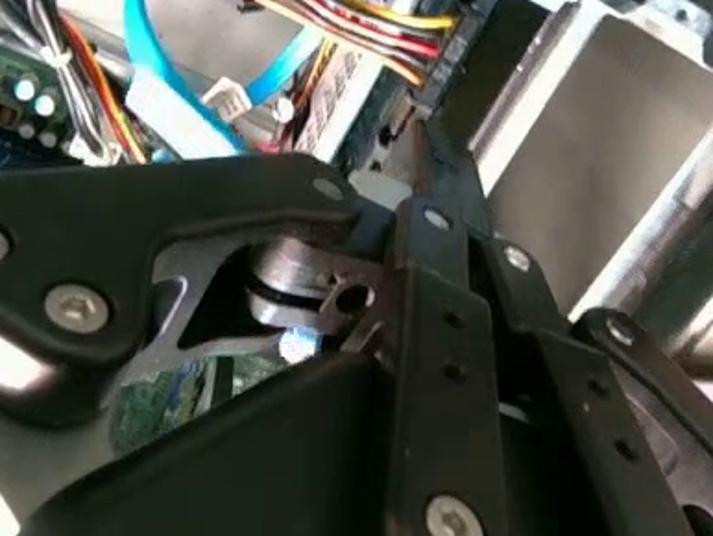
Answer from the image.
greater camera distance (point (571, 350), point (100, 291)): Point (571, 350).
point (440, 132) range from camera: 15.6 cm.
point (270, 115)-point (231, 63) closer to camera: Point (270, 115).
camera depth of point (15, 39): 30.2 cm.
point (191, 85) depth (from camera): 31.9 cm.
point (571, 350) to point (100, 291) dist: 6.1 cm.
